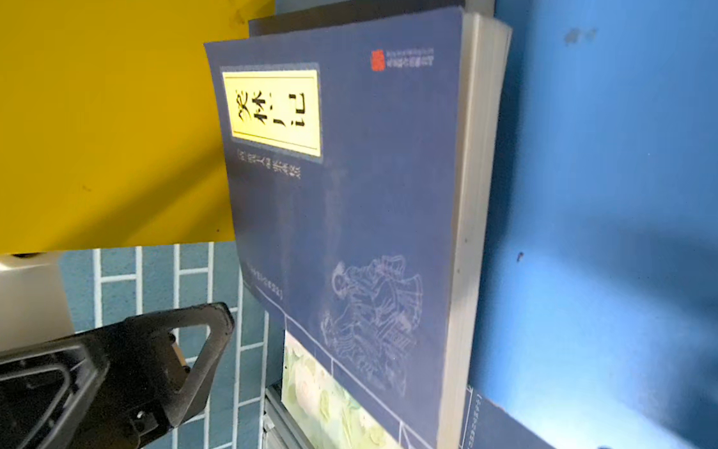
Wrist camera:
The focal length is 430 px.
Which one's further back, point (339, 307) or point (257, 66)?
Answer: point (257, 66)
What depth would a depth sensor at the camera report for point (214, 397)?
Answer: 72.4 centimetres
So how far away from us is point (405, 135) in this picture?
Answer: 12.1 centimetres
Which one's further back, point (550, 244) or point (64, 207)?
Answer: point (64, 207)
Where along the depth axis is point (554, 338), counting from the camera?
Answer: 11.5 centimetres
